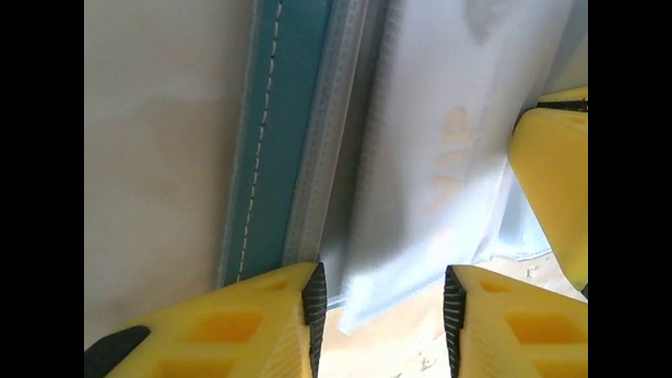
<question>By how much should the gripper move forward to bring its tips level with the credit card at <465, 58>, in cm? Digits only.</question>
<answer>1.7</answer>
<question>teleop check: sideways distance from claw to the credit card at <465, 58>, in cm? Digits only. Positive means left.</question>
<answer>-1.6</answer>
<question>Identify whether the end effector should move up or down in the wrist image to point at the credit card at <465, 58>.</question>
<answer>up</answer>
